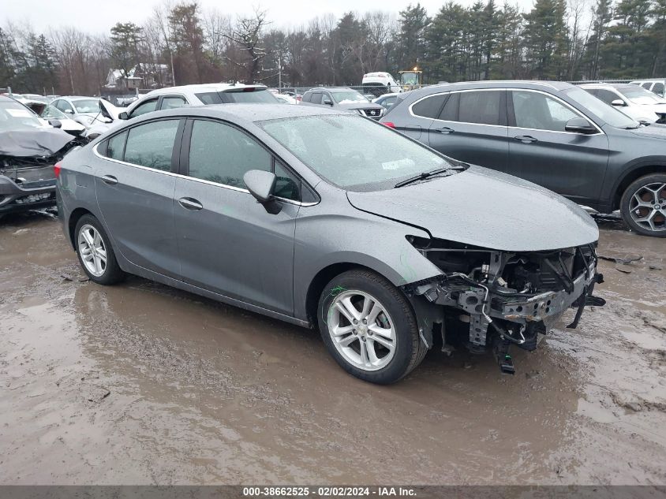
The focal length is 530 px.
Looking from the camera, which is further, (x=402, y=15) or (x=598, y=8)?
(x=402, y=15)

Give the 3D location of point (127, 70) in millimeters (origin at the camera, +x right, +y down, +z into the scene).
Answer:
(-25065, -21841, 64707)

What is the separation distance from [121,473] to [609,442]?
2487 mm

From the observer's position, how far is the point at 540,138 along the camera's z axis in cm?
658

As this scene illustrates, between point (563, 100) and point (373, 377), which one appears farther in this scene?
point (563, 100)

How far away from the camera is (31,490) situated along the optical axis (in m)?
2.54

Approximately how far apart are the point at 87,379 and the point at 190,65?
59.2 metres

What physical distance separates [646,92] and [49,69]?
69.3m

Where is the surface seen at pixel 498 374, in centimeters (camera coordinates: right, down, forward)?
(107, 81, 342)

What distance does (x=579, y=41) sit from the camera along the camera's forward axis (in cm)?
5261

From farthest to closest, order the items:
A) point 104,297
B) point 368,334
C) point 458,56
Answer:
point 458,56 → point 104,297 → point 368,334

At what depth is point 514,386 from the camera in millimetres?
3275

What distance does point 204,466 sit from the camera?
8.76 ft

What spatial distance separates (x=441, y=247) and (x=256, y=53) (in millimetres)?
42273

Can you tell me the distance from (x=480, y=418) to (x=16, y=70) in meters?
78.5

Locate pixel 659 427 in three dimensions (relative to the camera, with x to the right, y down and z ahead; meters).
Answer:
(1.75, 0.96, 2.84)

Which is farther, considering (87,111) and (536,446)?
(87,111)

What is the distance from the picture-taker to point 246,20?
4335cm

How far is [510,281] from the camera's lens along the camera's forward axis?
10.2 ft

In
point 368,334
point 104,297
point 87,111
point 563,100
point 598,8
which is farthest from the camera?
point 598,8

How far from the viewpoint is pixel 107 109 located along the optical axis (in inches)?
510

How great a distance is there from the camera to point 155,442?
285 cm

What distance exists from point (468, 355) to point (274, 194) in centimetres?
173
